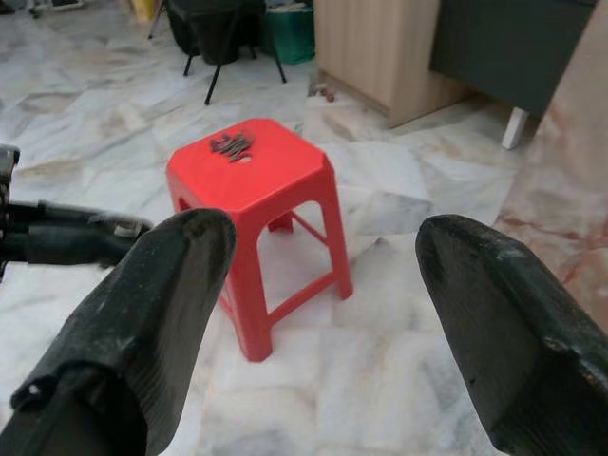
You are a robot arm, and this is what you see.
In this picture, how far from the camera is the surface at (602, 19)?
roughly 46.1 cm
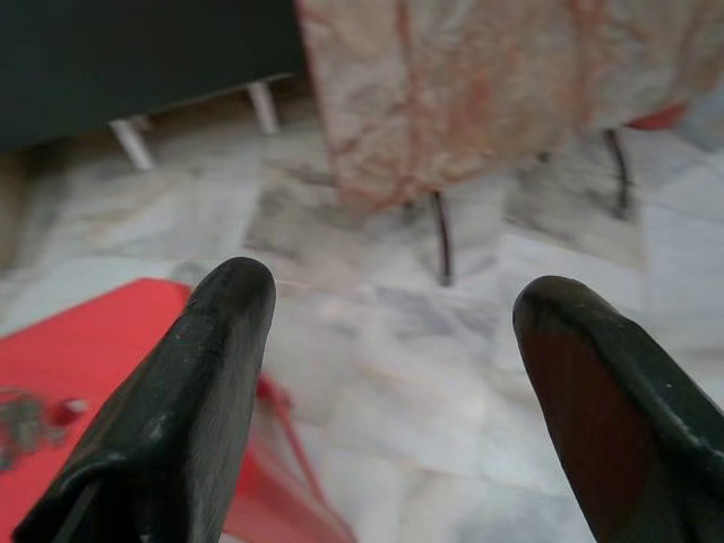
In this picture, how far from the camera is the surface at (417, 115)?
roughly 73.9 cm
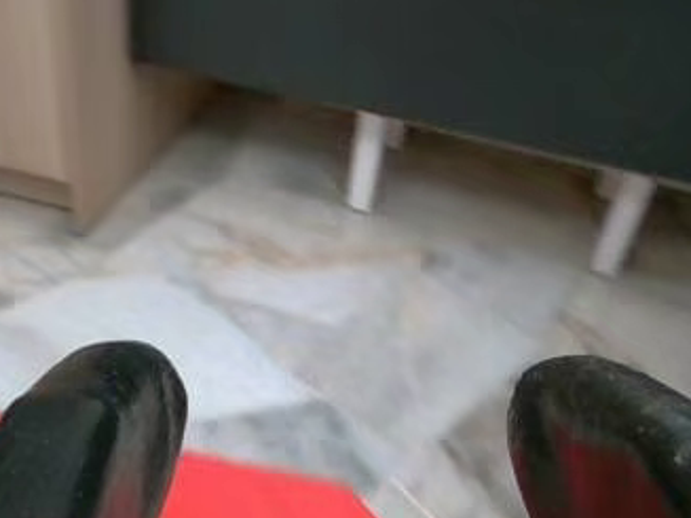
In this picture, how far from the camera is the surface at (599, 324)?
roughly 123.6 cm
